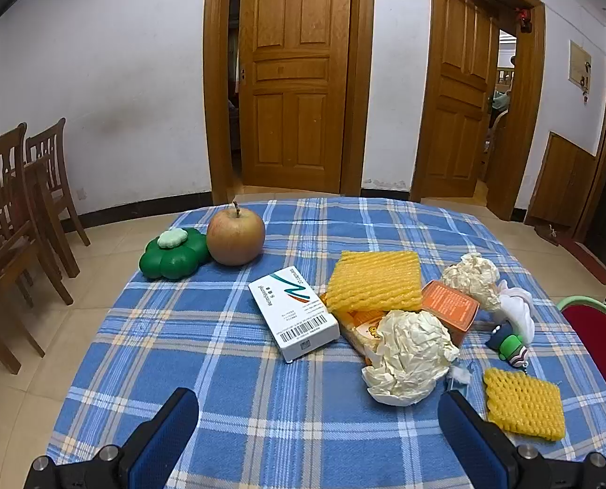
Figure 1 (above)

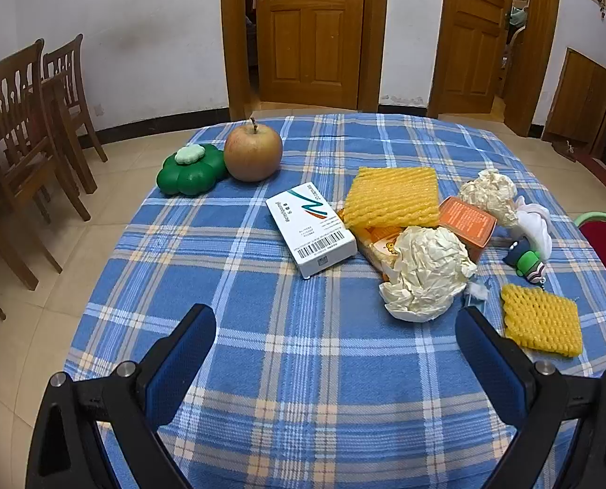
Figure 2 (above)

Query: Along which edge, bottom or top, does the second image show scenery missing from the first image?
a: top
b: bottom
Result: b
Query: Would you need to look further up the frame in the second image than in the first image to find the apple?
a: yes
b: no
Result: a
